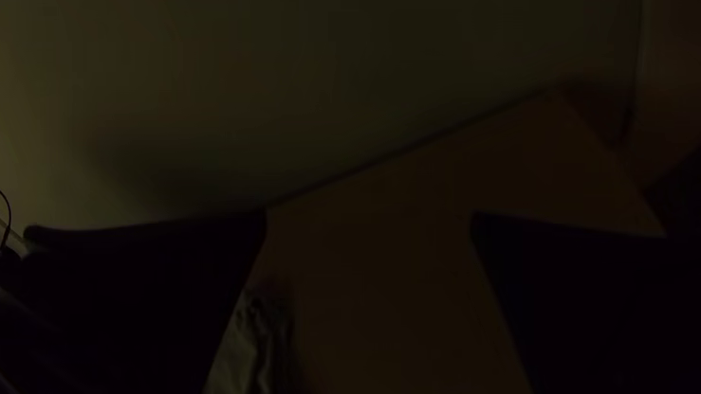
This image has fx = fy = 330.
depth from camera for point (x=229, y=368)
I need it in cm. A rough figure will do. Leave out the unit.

40

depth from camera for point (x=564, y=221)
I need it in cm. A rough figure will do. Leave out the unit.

31

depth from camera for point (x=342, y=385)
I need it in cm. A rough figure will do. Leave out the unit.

33

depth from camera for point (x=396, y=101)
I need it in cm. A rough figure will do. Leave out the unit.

44

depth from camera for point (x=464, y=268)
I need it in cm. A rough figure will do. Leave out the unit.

35

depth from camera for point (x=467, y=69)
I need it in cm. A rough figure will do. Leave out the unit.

41

